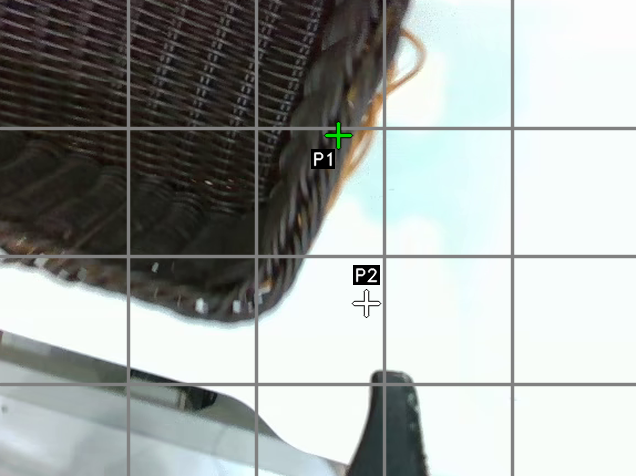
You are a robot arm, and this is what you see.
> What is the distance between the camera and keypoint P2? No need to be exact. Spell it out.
forty-five centimetres
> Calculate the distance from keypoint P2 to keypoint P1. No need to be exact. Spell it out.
nineteen centimetres
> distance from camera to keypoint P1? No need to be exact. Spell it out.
twenty-eight centimetres
